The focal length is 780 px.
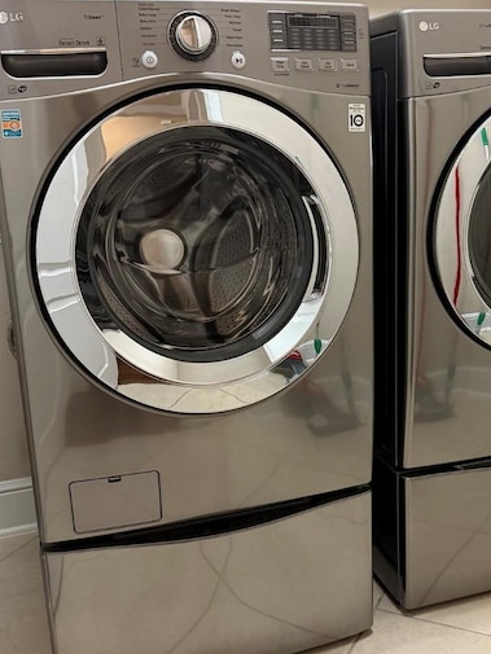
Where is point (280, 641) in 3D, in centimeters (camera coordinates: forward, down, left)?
(142, 57, -6)

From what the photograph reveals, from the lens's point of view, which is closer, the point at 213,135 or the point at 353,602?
the point at 213,135

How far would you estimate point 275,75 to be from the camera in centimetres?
121

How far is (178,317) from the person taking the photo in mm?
1314

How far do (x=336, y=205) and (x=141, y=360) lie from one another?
40 centimetres

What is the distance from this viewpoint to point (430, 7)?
7.01 ft

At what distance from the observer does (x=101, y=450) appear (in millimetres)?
1257

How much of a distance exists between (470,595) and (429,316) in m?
0.61

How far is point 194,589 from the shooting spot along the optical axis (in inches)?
53.1

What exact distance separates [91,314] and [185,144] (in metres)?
0.30

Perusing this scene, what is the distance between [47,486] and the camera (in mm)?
1253

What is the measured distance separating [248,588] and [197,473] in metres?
0.24

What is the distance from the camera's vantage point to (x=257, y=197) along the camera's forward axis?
130 cm

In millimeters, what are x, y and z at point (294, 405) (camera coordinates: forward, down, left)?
(1323, 134, -84)

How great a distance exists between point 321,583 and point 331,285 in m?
0.55

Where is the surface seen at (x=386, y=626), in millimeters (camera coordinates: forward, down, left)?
(1511, 587, -277)

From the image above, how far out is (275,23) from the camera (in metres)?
1.20

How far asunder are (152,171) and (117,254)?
142 mm

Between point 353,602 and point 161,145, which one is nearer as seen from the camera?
point 161,145

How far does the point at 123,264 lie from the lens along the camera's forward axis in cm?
127
